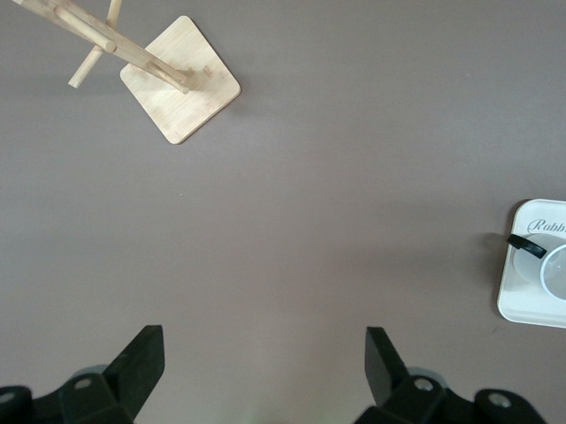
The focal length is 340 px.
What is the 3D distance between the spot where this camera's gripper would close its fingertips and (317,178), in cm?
46.7

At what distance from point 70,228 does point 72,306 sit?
0.16 metres

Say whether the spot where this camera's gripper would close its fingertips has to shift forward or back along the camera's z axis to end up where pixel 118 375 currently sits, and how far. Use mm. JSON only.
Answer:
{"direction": "back", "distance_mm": 50}

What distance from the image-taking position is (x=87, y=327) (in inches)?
27.41

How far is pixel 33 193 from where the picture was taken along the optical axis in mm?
663

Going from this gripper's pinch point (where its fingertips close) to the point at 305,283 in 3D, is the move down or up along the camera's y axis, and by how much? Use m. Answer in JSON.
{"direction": "down", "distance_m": 0.063}

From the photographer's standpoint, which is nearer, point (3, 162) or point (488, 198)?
point (488, 198)

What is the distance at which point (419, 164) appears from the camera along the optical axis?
588 millimetres

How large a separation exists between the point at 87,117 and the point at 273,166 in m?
0.36

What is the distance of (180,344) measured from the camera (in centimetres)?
68.2

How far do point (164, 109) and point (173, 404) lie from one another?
1.929 ft

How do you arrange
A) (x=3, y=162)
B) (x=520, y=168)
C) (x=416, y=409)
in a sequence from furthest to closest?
1. (x=3, y=162)
2. (x=520, y=168)
3. (x=416, y=409)

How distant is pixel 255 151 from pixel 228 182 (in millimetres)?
74

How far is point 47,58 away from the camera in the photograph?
2.040 feet

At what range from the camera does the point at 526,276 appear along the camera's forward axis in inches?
22.48

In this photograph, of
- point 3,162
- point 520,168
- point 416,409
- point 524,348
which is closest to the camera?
point 416,409

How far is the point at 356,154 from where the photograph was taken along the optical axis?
1.953 feet

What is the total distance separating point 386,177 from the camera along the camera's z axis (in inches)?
23.49

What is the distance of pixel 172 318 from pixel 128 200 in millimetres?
246

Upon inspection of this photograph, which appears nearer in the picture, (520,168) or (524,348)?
(520,168)

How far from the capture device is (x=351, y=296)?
2.082 feet

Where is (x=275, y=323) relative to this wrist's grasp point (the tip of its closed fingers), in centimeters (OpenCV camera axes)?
(-1.0, 14.5, 49.3)

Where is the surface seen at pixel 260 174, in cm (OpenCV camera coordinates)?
(-4.6, -7.4, 61.6)

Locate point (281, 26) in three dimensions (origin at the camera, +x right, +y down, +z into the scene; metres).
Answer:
(-0.007, -0.319, 0.575)

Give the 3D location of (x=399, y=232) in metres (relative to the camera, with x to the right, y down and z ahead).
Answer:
(0.202, 0.030, 0.609)

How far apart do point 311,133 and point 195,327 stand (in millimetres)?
433

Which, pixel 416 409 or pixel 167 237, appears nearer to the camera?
pixel 416 409
